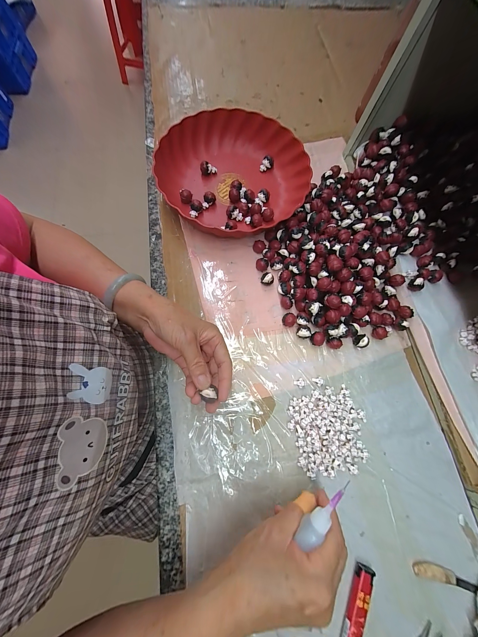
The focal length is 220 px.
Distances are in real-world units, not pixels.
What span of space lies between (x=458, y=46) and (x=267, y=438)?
1.911ft

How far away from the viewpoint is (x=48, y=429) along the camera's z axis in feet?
0.520

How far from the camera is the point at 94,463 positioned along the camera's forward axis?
0.612 ft

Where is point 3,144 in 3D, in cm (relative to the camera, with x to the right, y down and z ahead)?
(-156.6, -115.2, 144.1)

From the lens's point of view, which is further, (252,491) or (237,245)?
(237,245)

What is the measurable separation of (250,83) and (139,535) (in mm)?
931

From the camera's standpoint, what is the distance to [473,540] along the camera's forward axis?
10.82 inches

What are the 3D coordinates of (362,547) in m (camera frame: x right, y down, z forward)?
(0.145, 0.270, 0.261)

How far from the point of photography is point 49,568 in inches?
6.29

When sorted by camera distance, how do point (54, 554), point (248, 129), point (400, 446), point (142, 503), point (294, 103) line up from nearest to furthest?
point (54, 554)
point (400, 446)
point (142, 503)
point (248, 129)
point (294, 103)

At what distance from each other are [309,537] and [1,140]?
2456 millimetres

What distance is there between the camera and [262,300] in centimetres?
34.1

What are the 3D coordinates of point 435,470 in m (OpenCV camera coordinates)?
(0.257, 0.200, 0.292)

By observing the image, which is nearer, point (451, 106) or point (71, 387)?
point (71, 387)

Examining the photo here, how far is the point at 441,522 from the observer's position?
0.278 meters

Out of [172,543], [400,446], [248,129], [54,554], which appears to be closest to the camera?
[54,554]

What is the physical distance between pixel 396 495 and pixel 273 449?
0.163 metres

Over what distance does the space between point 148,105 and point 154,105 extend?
1.4 centimetres

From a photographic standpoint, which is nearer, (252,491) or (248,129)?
(252,491)

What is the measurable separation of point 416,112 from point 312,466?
1.836 ft

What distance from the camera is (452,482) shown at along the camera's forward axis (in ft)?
0.946

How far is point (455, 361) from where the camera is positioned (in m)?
0.320

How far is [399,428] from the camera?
30.3 centimetres
